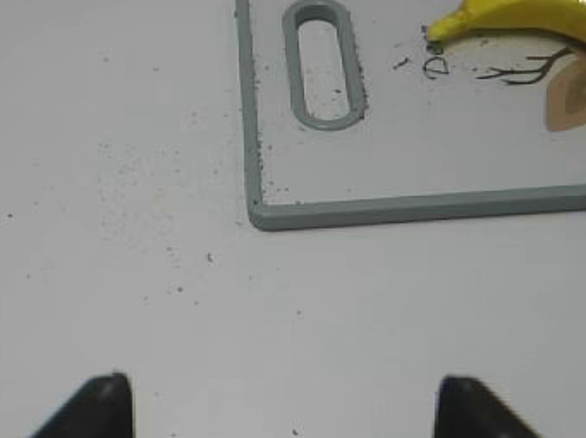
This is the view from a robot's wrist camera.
Q: Who's farther from the camera here, the board near <435, 146> or the spot at pixel <549, 330>? Reply in plain English.
A: Between the board near <435, 146> and the spot at pixel <549, 330>, the one lying at greater depth is the board near <435, 146>.
Q: please estimate depth for the spot at pixel <519, 6>
Reply in plain English.
A: The distance between the lens and the spot at pixel <519, 6> is 469 mm.
Q: I'd like the distance from the camera to the spot at pixel <215, 337>. Reply in plain English.
A: The spot at pixel <215, 337> lies at roughly 379 mm from the camera.
Q: Is the spot at pixel <579, 287> more remote from the camera than the spot at pixel <401, 48>?
A: no
Q: What's the distance from my viewpoint to the spot at pixel <299, 169>? Reply in plain English.
A: From where the picture was taken, the spot at pixel <299, 169> is about 435 mm away.
